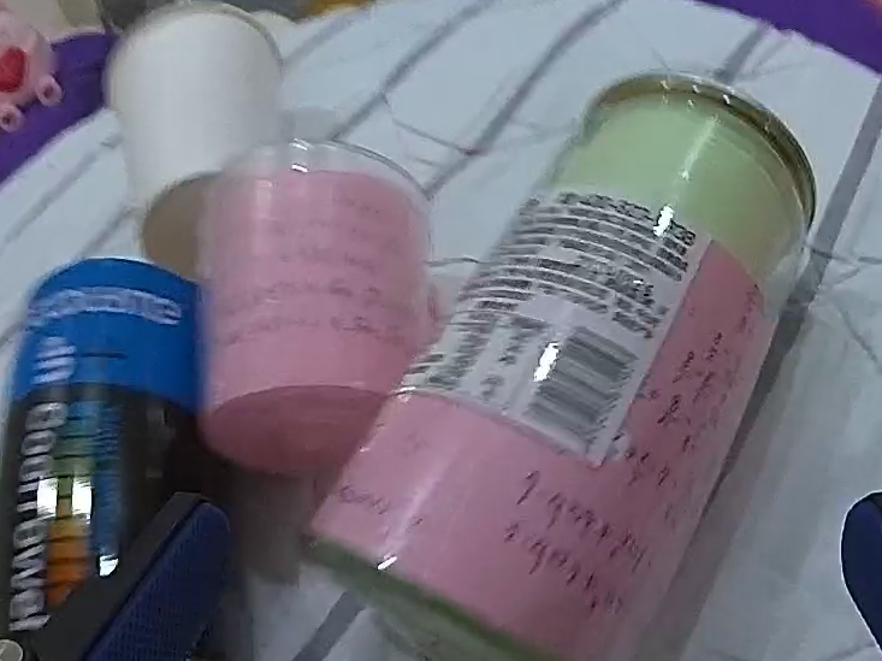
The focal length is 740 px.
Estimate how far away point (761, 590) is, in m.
0.15
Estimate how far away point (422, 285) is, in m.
0.19
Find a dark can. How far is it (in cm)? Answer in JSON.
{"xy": [102, 441], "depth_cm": 14.3}
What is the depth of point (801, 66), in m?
0.26
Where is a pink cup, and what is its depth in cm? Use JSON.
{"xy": [317, 235], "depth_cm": 16.9}
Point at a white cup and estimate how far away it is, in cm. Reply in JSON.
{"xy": [196, 77], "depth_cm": 23.1}
